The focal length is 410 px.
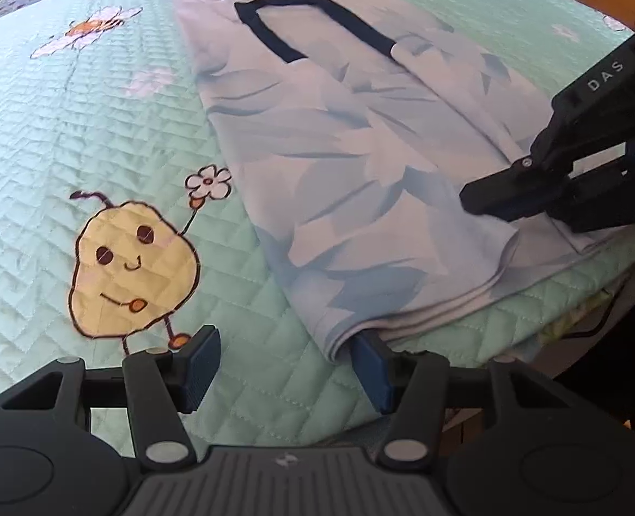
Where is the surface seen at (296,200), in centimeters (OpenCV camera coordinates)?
(-1.2, -3.2, 22.8)

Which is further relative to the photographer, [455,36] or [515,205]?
[455,36]

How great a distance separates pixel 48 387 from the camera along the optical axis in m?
0.08

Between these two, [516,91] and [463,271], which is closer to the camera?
[463,271]

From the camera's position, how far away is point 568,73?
369mm

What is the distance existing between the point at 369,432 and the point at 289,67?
0.29m

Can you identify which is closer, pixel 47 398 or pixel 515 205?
pixel 47 398

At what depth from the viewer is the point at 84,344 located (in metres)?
0.17

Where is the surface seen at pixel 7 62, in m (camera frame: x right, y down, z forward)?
(-0.449, -0.282, 0.410)

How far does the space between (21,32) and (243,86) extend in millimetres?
564

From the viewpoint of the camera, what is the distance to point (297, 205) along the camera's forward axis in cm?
22.5

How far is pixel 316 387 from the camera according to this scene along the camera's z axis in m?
0.17

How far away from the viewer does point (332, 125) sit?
272mm

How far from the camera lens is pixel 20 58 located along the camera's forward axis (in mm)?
412

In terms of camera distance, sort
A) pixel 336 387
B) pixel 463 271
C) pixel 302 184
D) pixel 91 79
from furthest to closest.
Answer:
pixel 91 79 → pixel 302 184 → pixel 463 271 → pixel 336 387

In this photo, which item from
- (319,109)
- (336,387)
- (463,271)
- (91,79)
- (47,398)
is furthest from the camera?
(91,79)

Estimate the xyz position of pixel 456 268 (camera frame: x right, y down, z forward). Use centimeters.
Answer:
(6.9, 0.6, 19.3)

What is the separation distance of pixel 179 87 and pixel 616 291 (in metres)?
0.38

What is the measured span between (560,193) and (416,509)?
0.621 ft

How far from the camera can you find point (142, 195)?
23.7 cm

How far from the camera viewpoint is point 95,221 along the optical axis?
221 mm

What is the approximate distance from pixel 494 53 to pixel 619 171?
0.27 metres

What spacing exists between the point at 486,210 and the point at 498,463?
169mm
